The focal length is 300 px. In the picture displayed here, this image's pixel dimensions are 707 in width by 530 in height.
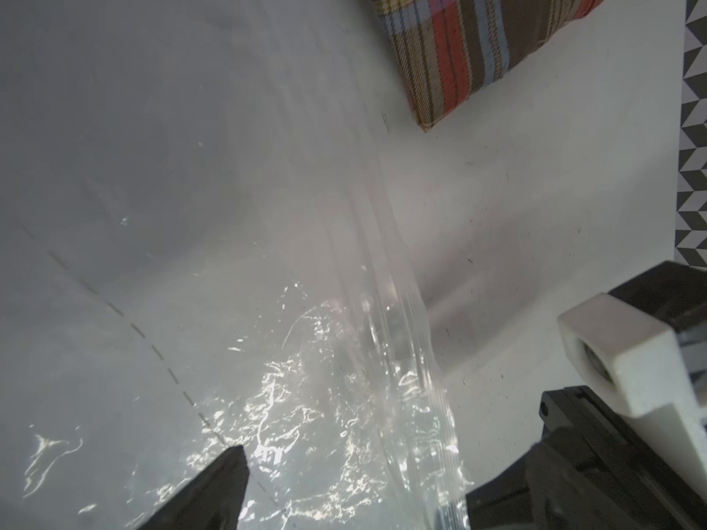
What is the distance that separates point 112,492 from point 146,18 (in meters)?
0.214

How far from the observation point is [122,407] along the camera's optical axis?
149 mm

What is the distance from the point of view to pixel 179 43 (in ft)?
0.436

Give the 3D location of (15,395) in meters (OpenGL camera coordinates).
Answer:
(-0.148, -0.053, -0.129)

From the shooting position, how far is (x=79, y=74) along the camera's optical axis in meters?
0.121

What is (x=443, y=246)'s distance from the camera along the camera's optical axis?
0.730ft

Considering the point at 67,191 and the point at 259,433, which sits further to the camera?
the point at 259,433

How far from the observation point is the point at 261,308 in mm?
170

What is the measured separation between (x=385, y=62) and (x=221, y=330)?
0.170 metres

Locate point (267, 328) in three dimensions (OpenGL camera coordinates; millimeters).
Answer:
(-50, -36, -174)

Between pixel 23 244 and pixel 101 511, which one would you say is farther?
pixel 101 511

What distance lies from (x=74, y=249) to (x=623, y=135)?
43.9 cm

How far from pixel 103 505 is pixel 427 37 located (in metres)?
0.288

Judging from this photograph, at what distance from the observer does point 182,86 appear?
13.6cm

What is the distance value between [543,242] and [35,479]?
367mm

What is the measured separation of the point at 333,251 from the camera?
0.598 ft

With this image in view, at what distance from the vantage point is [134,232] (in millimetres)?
138

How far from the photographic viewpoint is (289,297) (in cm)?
17.6

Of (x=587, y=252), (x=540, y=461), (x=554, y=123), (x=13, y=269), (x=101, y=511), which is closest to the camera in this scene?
(x=540, y=461)

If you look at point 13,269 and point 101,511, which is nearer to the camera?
point 13,269

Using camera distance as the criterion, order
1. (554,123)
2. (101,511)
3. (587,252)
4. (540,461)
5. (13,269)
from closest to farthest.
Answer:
1. (540,461)
2. (13,269)
3. (101,511)
4. (554,123)
5. (587,252)

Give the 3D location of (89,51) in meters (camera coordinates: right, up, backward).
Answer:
(-0.106, 0.080, -0.121)

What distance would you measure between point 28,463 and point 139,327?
0.240 feet
